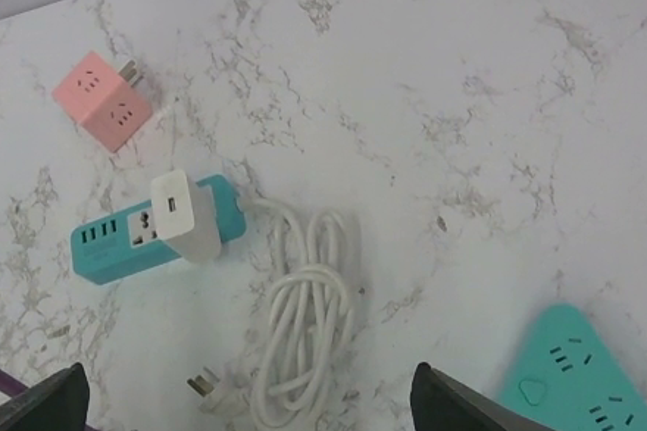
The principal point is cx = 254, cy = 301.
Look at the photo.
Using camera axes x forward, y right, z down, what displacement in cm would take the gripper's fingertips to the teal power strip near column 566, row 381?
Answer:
(20.7, 19.7, 2.9)
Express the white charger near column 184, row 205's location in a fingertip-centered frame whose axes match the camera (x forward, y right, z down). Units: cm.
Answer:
(28.0, -5.0, -9.2)
